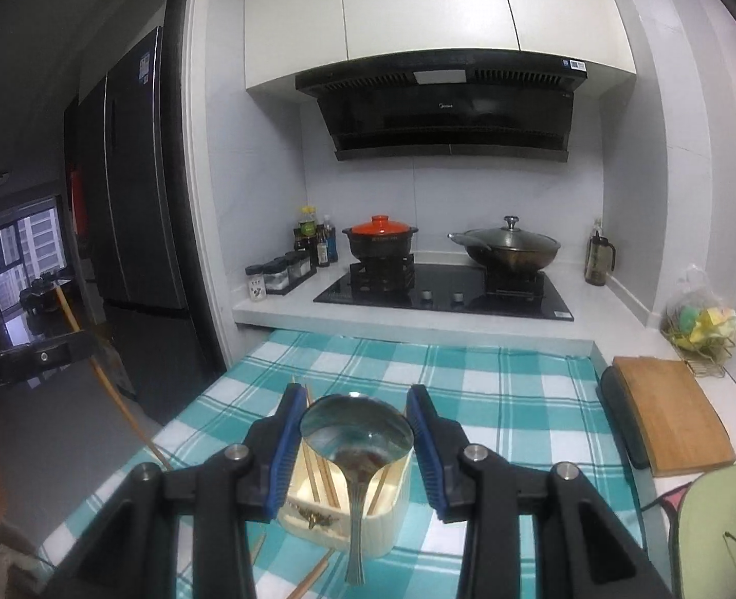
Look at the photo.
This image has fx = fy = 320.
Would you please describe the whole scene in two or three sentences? This is a kitchen with pale walls, white cupboards and a black hood above a cooktop holding two pieces of cookware. In front is a surface covered with a teal and white checked cloth, where a metal ladle and a pale utensil holder sit near a dark two-fingered gripper. A tall dark fridge stands to the left, and a wooden board lies on the right.
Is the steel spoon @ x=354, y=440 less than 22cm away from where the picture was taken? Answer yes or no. yes
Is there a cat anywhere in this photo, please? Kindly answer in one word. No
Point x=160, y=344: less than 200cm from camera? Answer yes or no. yes
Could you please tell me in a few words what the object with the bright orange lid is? A dark cooking pot.
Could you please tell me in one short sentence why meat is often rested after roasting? Resting helps the meat hold on to its juices when it is cut.
